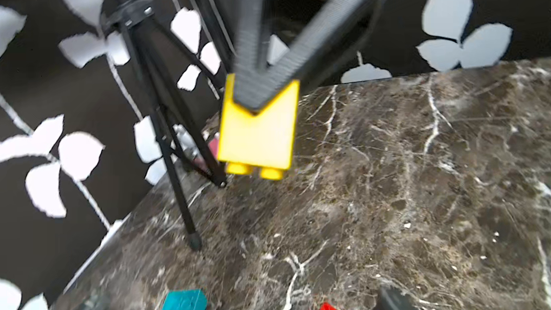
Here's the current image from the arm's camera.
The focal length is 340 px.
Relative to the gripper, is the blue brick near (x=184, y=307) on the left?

Yes

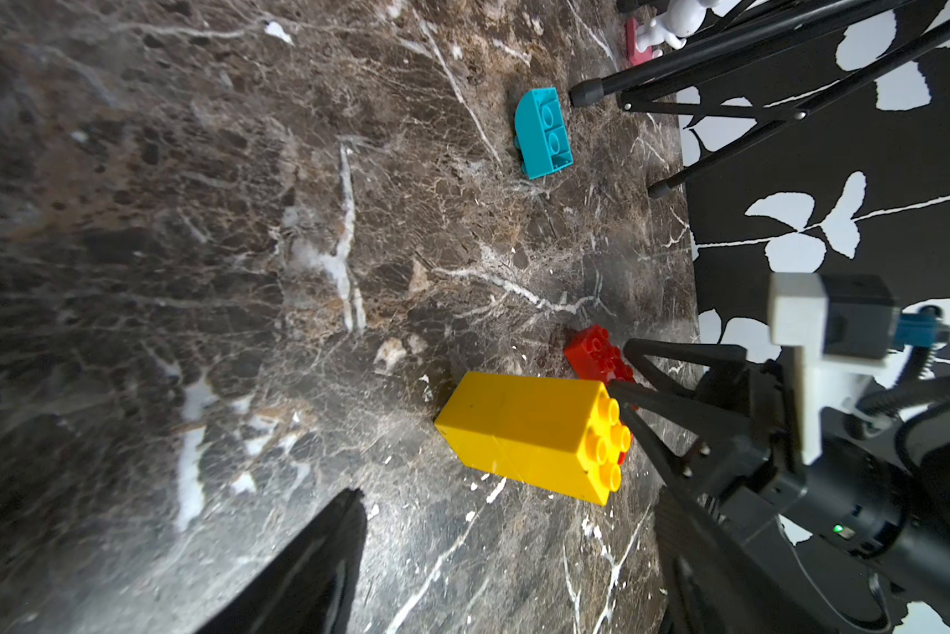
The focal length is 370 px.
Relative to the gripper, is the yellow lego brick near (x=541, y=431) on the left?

No

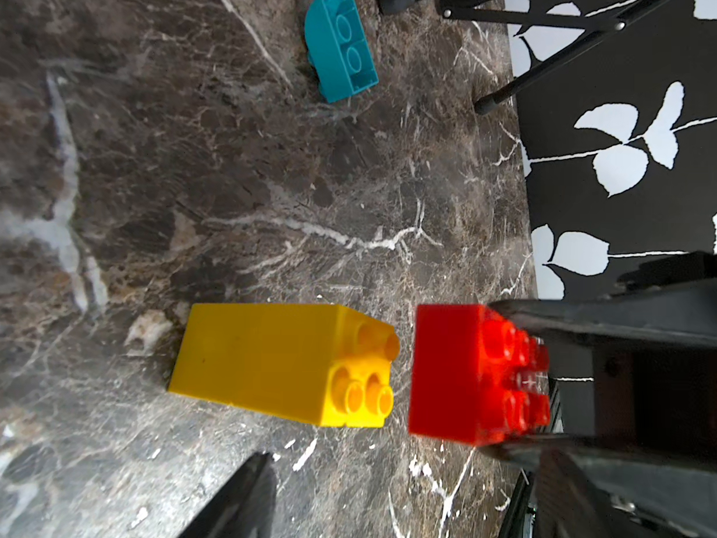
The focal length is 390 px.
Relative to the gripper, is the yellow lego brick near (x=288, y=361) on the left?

Yes

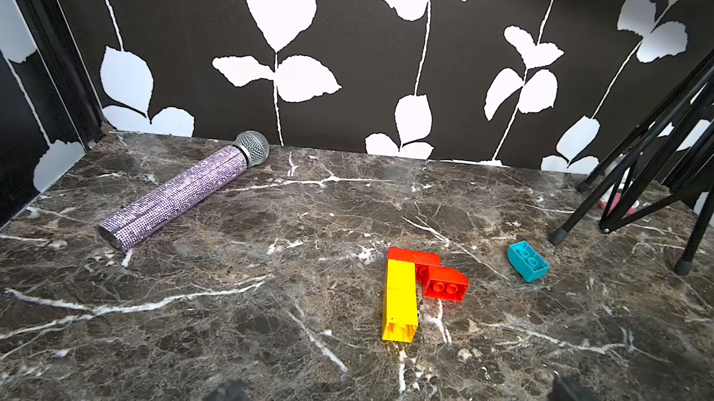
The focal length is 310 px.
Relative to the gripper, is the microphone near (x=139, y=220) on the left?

Yes

